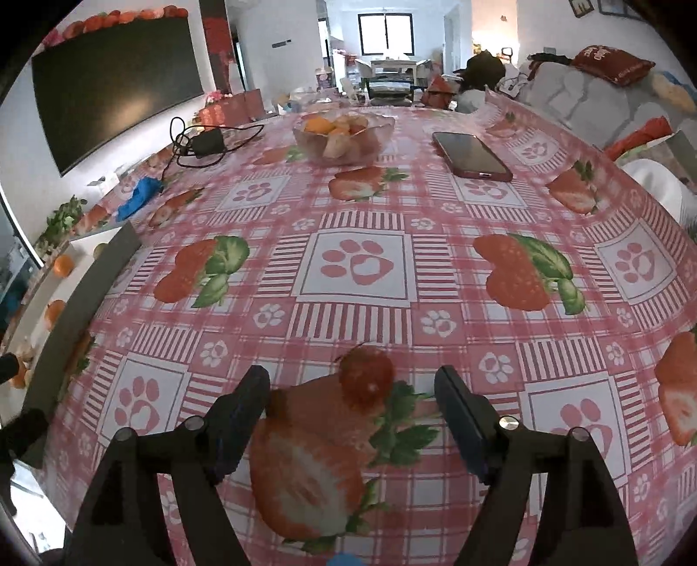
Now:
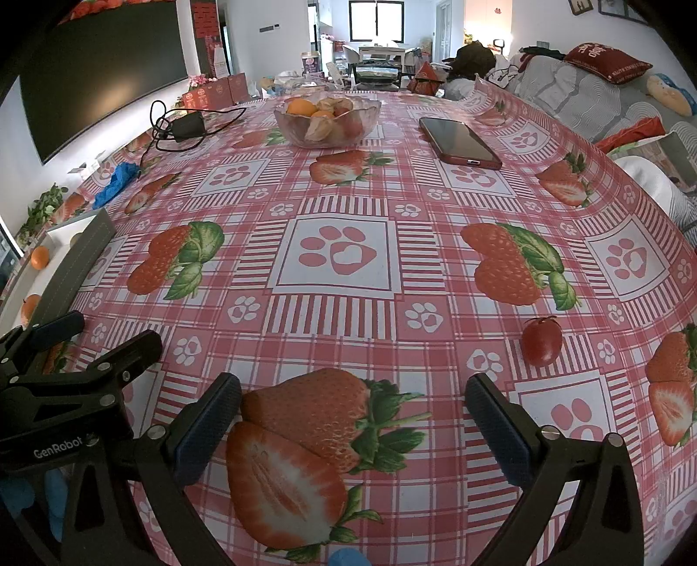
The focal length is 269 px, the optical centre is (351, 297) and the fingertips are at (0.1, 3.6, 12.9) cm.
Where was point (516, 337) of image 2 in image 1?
[526, 340]
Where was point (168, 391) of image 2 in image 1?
[194, 391]
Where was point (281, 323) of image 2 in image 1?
[305, 329]
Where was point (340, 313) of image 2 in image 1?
[359, 320]
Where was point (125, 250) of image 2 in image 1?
[151, 261]
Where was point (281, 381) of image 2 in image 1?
[304, 381]
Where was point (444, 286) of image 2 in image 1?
[457, 294]
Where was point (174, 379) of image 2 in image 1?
[200, 380]
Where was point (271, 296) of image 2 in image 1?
[295, 304]
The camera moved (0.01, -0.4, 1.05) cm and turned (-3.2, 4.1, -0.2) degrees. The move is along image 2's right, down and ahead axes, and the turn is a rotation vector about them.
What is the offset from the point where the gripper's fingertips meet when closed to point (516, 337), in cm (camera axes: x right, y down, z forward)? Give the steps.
In image 1: (526, 340)
Lens distortion: too large to triangulate
Estimated depth: about 12.5 cm
Right of the camera: about 9.0 cm
Down from the camera: about 2.2 cm
From the fingertips = (right, down, depth) - fingertips = (9.0, 2.2, 12.5) - (0.1, 3.6, 12.9) = (8.9, -1.4, -0.4) cm
If I closed now, would that point be between the fingertips? no
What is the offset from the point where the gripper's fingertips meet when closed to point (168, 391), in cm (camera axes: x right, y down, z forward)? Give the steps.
In image 1: (194, 391)
Lens distortion: too large to triangulate
Estimated depth: about 11.0 cm
Right of the camera: about -9.5 cm
Down from the camera: about 4.9 cm
From the fingertips = (right, down, depth) - fingertips = (-9.5, 4.9, 11.0) - (0.1, 3.6, 12.9) = (-9.6, 1.3, -1.9) cm
If I closed now, would that point be between the fingertips? no
